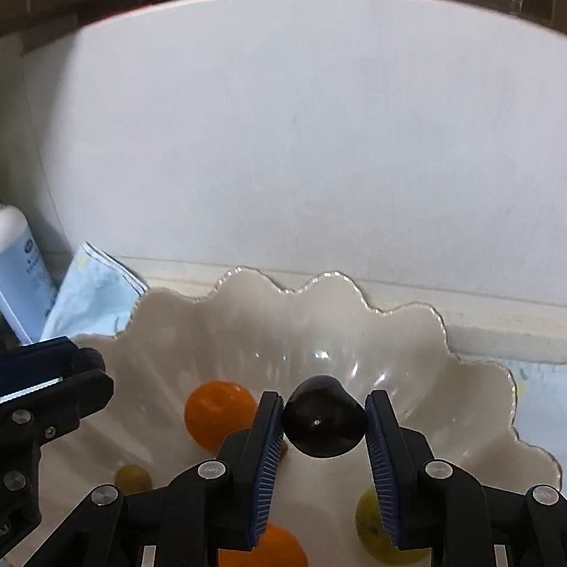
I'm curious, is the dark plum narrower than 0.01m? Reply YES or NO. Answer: NO
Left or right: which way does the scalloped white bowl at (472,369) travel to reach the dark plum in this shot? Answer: left
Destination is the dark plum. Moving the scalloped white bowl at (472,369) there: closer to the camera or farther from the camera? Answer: closer
